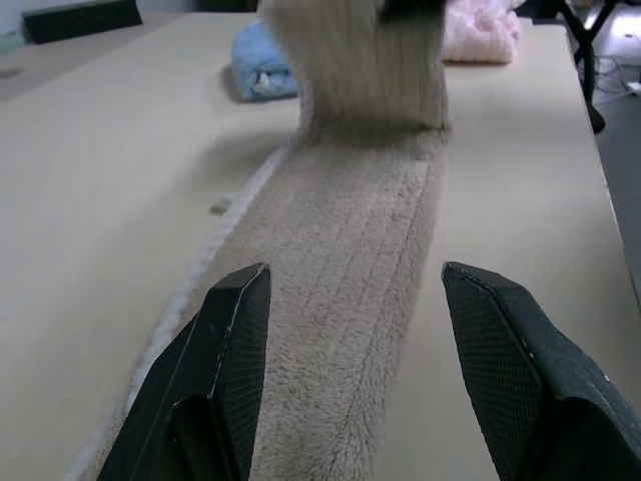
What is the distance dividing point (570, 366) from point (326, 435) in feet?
0.336

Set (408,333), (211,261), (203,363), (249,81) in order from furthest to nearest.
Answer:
1. (249,81)
2. (211,261)
3. (408,333)
4. (203,363)

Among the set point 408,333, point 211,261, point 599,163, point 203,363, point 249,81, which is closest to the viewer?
point 203,363

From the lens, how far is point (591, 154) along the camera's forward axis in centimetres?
27.7

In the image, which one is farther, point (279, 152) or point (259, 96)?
point (259, 96)

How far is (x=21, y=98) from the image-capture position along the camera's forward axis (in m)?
0.438

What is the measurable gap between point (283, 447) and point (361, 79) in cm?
23.9

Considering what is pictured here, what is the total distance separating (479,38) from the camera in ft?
1.337

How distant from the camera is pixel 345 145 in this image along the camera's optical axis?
0.297m

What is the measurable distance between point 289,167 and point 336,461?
7.73 inches

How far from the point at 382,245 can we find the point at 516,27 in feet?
1.197

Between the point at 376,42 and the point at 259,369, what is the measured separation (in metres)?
0.238

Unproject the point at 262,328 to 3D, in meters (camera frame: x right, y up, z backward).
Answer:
(-0.014, -0.020, -0.094)

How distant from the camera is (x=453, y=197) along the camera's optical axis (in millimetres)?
244

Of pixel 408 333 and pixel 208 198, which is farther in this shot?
pixel 208 198

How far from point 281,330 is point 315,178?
12.4 cm

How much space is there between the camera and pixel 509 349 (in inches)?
2.67

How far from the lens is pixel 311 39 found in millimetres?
265

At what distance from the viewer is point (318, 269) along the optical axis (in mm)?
205

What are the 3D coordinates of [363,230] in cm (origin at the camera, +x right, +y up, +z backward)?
(2.4, 0.6, -22.5)

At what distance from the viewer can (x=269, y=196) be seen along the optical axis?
25.6 cm

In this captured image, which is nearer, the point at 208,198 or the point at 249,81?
the point at 208,198

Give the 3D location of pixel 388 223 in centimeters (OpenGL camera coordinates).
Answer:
(3.9, 1.1, -22.9)
